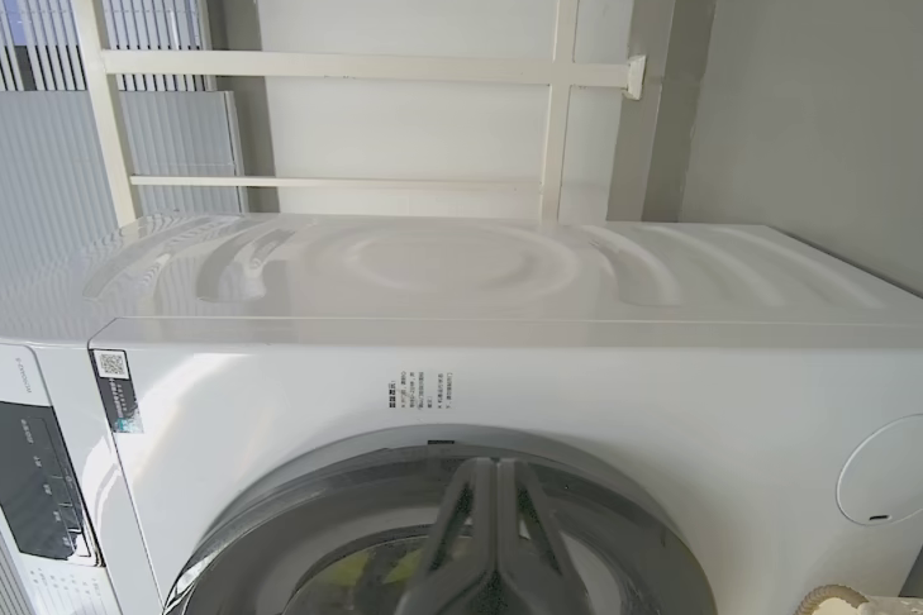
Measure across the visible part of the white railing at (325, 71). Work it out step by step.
Physical size ≈ 91.3 cm
Edge pixels: (85, 72), (644, 70)
Size in the image = √((644 − 85)² + (72 − 70)²) = 559 px
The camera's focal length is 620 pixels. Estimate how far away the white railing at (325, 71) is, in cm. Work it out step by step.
Distance = focal length × physical size / size in the image = 620 × 91.3 / 559 = 101.3 cm
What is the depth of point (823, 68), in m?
0.722
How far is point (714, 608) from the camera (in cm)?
50.1
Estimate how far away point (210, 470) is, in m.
0.461
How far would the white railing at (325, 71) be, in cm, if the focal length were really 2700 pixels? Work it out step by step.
Distance = focal length × physical size / size in the image = 2700 × 91.3 / 559 = 441.0 cm
